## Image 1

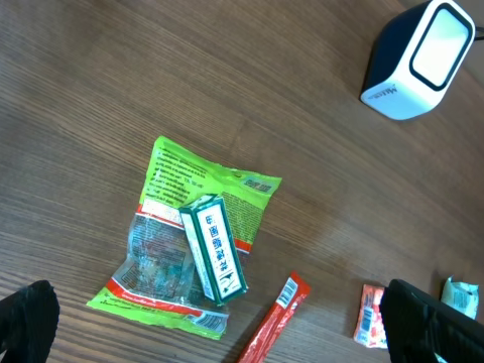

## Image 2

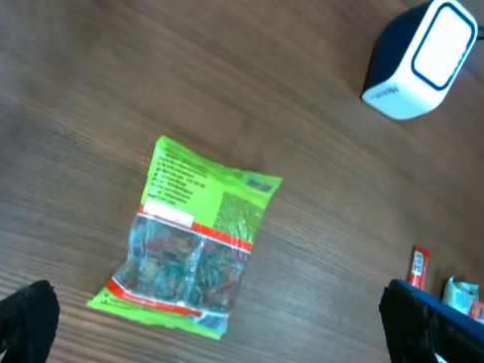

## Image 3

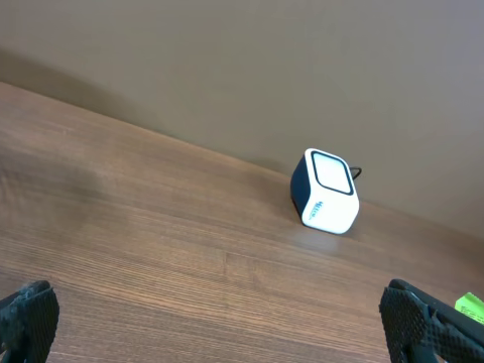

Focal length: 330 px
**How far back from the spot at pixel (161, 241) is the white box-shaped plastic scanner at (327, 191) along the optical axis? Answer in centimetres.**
Roughly 14.7cm farther from the camera.

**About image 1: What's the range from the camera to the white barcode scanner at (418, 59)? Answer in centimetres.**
About 39.0cm from the camera.

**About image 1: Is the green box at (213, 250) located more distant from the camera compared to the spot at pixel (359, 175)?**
No

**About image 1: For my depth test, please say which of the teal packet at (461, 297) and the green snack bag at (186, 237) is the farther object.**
The teal packet is more distant.

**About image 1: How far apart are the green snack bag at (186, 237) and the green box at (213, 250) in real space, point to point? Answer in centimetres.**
2.8cm

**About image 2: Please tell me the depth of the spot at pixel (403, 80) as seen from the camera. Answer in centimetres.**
Somewhere near 39.1cm.

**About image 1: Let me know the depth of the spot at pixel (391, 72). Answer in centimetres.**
39.3cm.

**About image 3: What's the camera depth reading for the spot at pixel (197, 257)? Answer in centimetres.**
Roughly 36.5cm.

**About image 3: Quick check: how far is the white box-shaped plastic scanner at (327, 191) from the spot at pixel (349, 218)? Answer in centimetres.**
I get 6.1cm.

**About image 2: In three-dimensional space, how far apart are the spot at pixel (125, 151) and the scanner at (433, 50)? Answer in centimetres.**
~36.6cm

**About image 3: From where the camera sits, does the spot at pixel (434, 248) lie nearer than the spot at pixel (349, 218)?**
No

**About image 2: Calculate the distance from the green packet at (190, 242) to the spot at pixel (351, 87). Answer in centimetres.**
I'd say 29.3cm.

